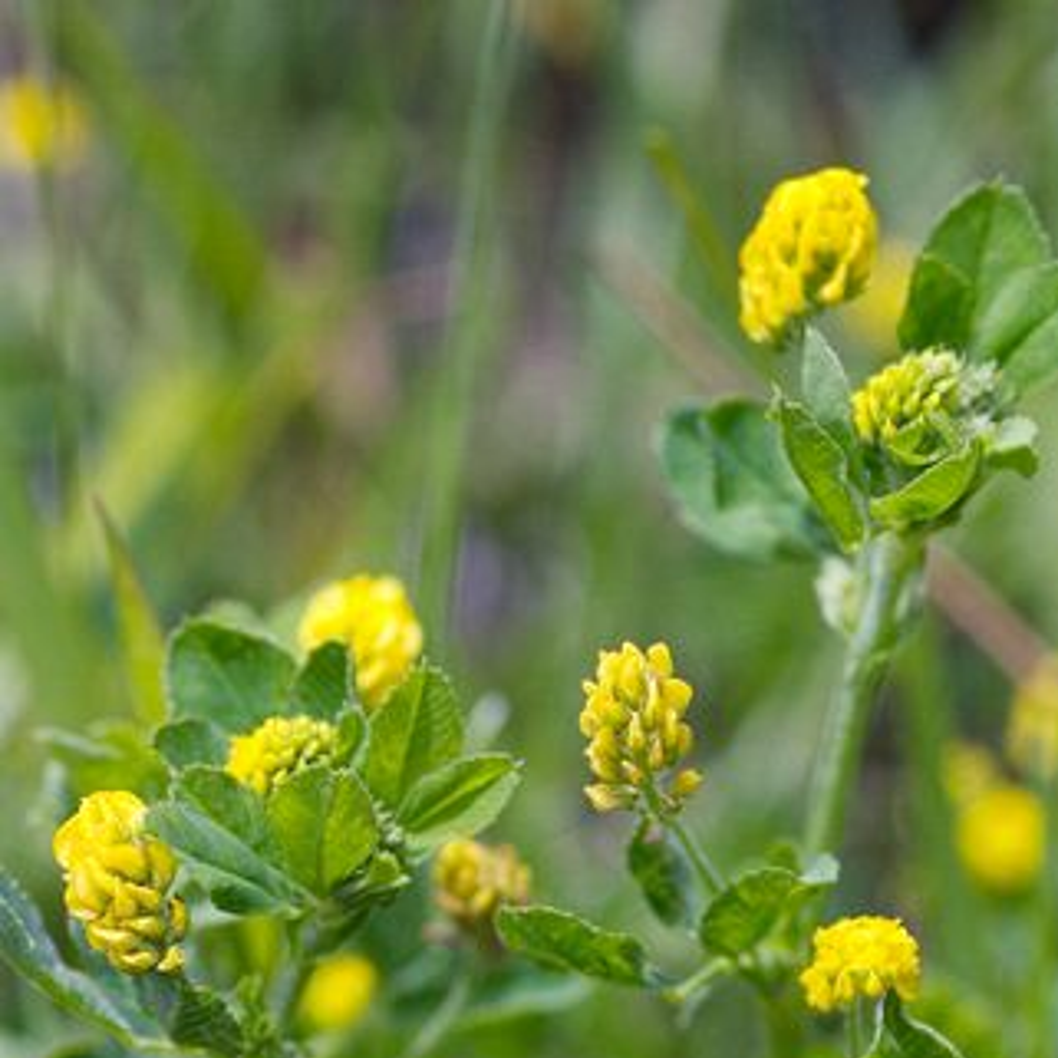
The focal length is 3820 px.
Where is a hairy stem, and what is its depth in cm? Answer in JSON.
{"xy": [861, 680], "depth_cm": 15.7}
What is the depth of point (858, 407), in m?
0.151
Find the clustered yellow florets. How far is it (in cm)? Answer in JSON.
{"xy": [123, 884], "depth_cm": 14.6}
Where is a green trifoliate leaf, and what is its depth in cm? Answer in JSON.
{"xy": [997, 288], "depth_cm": 16.0}
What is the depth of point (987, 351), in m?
0.159
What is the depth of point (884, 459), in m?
0.153
